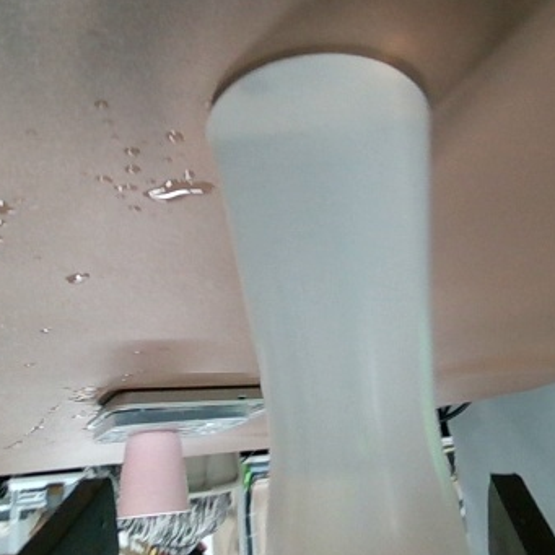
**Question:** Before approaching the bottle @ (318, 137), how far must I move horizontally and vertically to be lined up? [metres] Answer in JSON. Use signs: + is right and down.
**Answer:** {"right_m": 0.004, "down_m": -0.089}

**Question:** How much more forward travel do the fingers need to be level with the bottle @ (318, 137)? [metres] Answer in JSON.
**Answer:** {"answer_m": 0.010}

